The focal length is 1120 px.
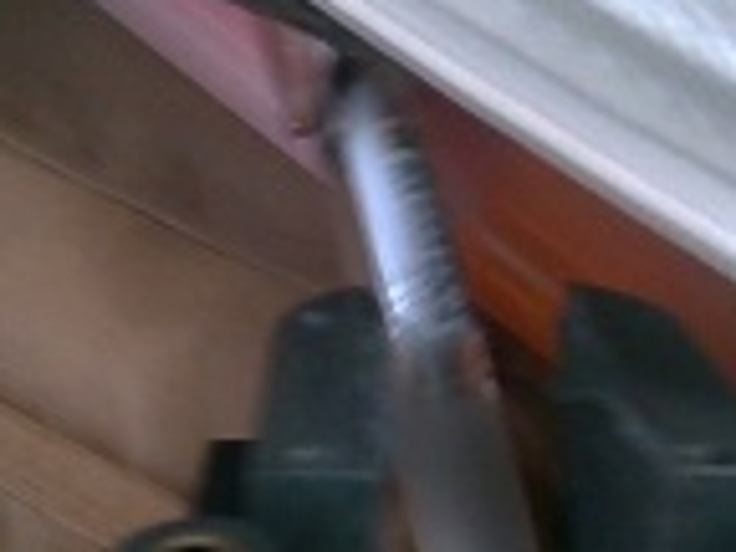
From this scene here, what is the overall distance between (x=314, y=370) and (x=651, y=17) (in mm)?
34

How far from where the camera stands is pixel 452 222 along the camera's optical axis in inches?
4.06

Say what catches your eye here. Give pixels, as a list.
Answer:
- clear pen (447, 472)

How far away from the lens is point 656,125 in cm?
7.0

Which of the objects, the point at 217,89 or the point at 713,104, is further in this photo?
the point at 217,89

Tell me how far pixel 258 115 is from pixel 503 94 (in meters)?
0.072

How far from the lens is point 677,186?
7.0 centimetres

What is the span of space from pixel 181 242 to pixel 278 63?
0.034m

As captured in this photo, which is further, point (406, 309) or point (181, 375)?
point (181, 375)

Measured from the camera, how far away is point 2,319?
133 millimetres

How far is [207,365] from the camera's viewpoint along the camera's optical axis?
13.2cm

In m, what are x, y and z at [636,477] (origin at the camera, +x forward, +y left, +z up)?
(0.073, -0.018, -0.013)

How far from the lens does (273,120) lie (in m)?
0.135

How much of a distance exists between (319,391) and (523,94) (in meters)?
0.025

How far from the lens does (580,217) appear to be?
102 mm

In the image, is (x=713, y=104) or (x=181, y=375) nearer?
(x=713, y=104)

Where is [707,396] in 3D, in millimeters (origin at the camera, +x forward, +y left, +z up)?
(79, -24, -9)

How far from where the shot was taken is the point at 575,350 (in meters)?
0.089
